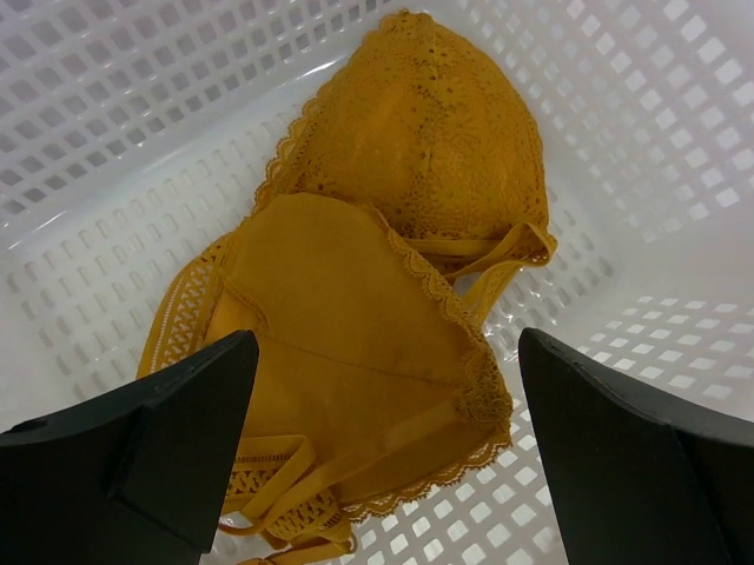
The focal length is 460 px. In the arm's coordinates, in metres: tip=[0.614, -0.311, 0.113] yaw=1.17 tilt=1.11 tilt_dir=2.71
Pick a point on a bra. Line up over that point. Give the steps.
Bra: at (403, 231)
Spot straight below the gripper: (382, 349)
Gap right in the image: about 0.010 m
Gap up in the image: about 0.054 m
Image right, in the arm's axes = (cos(yaw), sin(yaw)) = (cos(1.17), sin(1.17)) = (0.390, 0.921)
Image up, in the arm's axes = (-sin(yaw), cos(yaw)) = (-0.921, 0.390)
Move = gap right * image right + gap up * image up = 0.010 * (0.390, 0.921) + 0.054 * (-0.921, 0.390) = (-0.046, 0.030) m
Goal = tip + move = (0.614, -0.311) + (-0.046, 0.030) = (0.568, -0.281) m
Distance to move = sqrt((-0.046)^2 + 0.030^2) = 0.055 m
Lined up before moving (within 0.02 m)? 0.055 >= 0.02, so no
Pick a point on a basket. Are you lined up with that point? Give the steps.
Basket: at (119, 95)
Spot straight below the gripper: (382, 349)
Gap right in the image: about -0.105 m
Gap up in the image: about 0.100 m
Image right, in the arm's axes = (cos(yaw), sin(yaw)) = (cos(1.17), sin(1.17)) = (0.390, 0.921)
Image up, in the arm's axes = (-sin(yaw), cos(yaw)) = (-0.921, 0.390)
Move = gap right * image right + gap up * image up = -0.105 * (0.390, 0.921) + 0.100 * (-0.921, 0.390) = (-0.133, -0.058) m
Goal = tip + move = (0.614, -0.311) + (-0.133, -0.058) = (0.481, -0.369) m
Distance to move = sqrt((-0.133)^2 + (-0.058)^2) = 0.145 m
Lined up (within 0.02 m)? 0.145 >= 0.02, so no
